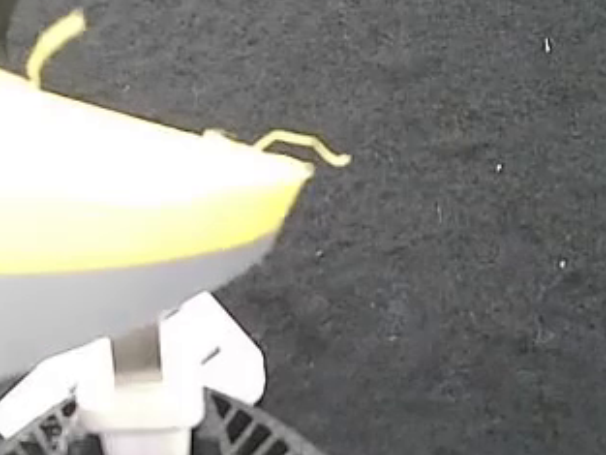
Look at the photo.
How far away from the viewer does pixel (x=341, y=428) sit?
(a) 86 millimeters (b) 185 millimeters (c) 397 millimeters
(b)

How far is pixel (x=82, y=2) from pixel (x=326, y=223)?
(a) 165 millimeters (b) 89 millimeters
(b)

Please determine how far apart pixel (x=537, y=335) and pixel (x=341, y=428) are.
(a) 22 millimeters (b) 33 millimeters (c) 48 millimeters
(c)

